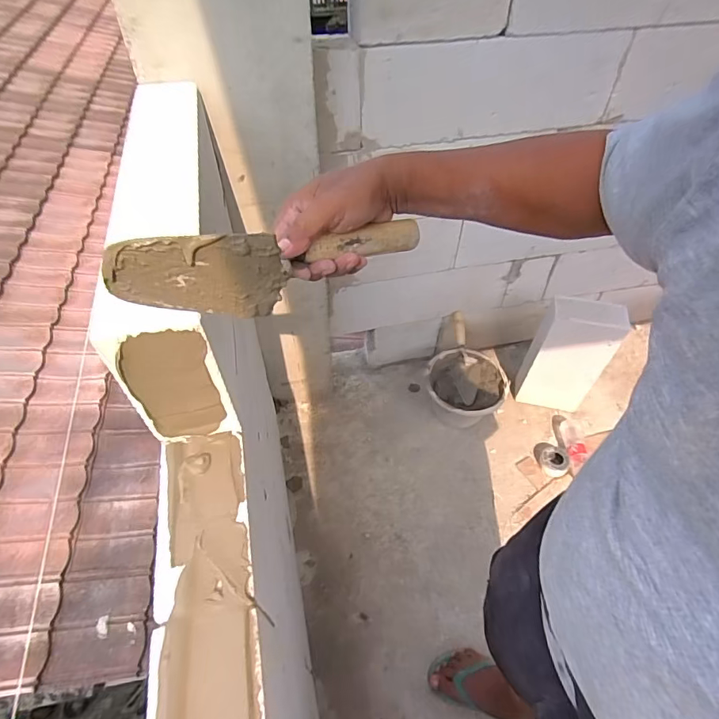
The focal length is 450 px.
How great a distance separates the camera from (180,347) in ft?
1.459

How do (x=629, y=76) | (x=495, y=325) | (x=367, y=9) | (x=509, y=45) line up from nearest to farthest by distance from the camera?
(x=367, y=9) < (x=509, y=45) < (x=629, y=76) < (x=495, y=325)

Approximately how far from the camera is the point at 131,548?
240.4 centimetres

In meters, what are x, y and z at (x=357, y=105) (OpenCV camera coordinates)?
(-0.004, -0.550, 0.983)

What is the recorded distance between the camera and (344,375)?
5.517 ft

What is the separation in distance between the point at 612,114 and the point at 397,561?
4.225 feet

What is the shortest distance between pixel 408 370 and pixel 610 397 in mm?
742

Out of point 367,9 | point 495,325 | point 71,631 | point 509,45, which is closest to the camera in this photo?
point 367,9

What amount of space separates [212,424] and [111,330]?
185 mm

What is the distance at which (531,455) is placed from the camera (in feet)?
4.782

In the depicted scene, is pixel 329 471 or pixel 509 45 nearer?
pixel 509 45

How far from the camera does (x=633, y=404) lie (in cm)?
25.9

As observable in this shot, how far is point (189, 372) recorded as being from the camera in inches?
18.77

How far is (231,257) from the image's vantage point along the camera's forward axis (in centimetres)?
37.2

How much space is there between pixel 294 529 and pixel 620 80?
142.6cm

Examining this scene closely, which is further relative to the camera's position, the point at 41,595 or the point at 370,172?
the point at 41,595

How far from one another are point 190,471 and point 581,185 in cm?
51.4

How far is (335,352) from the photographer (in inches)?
67.96

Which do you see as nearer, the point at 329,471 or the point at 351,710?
the point at 351,710

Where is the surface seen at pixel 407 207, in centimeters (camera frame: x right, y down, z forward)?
(4.8, -15.2, 45.2)

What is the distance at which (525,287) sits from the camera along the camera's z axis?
1.540 metres

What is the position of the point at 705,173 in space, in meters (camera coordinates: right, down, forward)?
(0.172, -0.093, 0.225)

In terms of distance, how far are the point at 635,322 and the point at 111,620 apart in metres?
2.702
